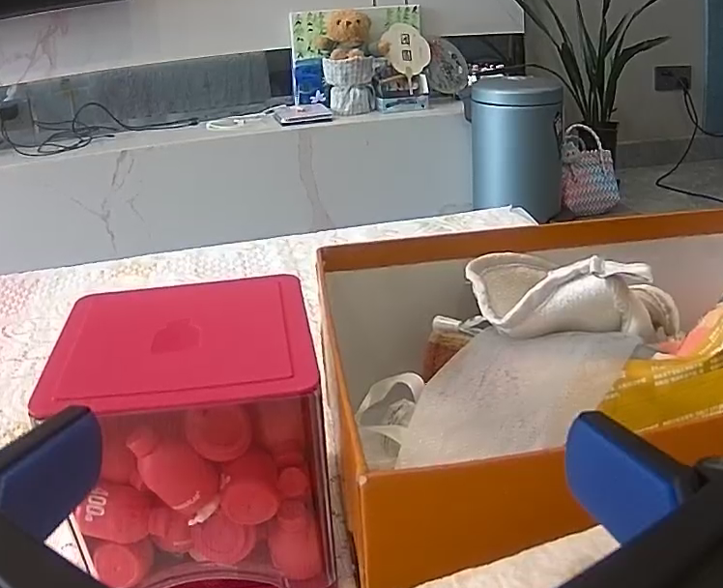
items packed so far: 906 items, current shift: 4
Operator: How far into the scene is the point at (20, 12), counting from the camera, in cm? Format: JSON
Robot: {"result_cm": 170.7}
Operator: Between the white bag at (504, 395) and the orange cardboard box at (517, 507), which is nearer the lens? Format: JSON
Robot: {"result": "orange cardboard box"}
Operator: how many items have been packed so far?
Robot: 906 items have been packed so far.
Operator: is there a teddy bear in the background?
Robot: yes, there is
Operator: Estimate how far from the lens the yellow packet at (697, 375) is. Answer in cm. Format: JSON
Robot: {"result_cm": 28.4}
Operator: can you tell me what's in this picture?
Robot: a gripper with blue tips is over a table holding a clear container of small red bottles and an open box of assorted items, with a teddy bear, a bin and a plant in the background.
Operator: From where this photo was taken, how far away is the pink lidded box at (194, 424), in cm? Format: JSON
Robot: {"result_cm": 27.8}
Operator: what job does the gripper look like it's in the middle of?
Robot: maybe sorting or packing items into boxes
